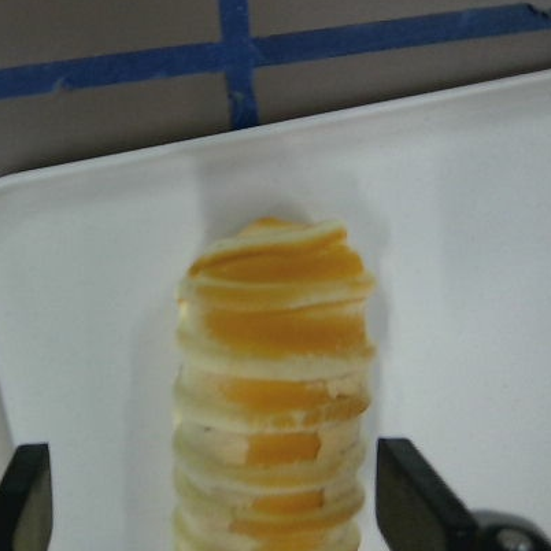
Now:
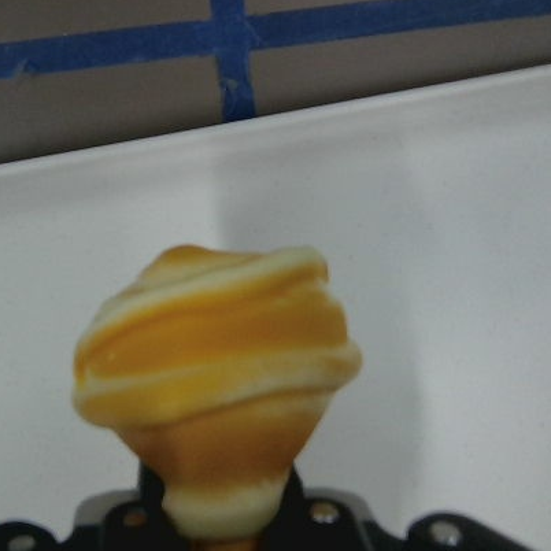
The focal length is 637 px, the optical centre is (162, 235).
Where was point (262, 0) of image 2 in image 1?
[265, 25]
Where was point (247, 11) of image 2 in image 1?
[252, 34]
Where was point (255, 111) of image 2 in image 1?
[258, 120]
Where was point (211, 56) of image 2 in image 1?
[221, 73]
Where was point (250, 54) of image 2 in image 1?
[254, 70]
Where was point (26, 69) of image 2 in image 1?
[64, 85]
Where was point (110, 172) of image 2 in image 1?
[136, 172]
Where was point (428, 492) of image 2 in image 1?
hidden
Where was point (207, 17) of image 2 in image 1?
[218, 39]
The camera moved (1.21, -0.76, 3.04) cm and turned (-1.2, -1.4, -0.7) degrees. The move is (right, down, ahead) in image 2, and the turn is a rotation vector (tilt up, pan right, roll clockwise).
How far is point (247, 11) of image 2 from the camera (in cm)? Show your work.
Match in image 1: (252, 34)
Lens distortion: small
With the camera's turn undone = (252, 34) rotated by (1.2, 1.4, 0.7) degrees = (271, 20)
Disparity in x = 271 - 247 = 24 px
Pixels from centre = 271 - 162 = 109 px
Depth = (focal length * move right - pixels from centre * move ahead) / disparity = (637 * 1.21 - 109 * 3.04) / 24 = (770.77 - 331.36) / 24 = 439.41 / 24 = 18.3 cm
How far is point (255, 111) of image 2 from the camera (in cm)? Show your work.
Match in image 1: (258, 120)
Lens distortion: small
With the camera's turn undone = (258, 120) rotated by (1.2, 1.4, 0.7) degrees = (276, 107)
Disparity in x = 276 - 255 = 21 px
Pixels from centre = 276 - 162 = 114 px
Depth = (focal length * move right - pixels from centre * move ahead) / disparity = (637 * 1.21 - 114 * 3.04) / 21 = (770.77 - 346.56) / 21 = 424.21 / 21 = 20.2 cm
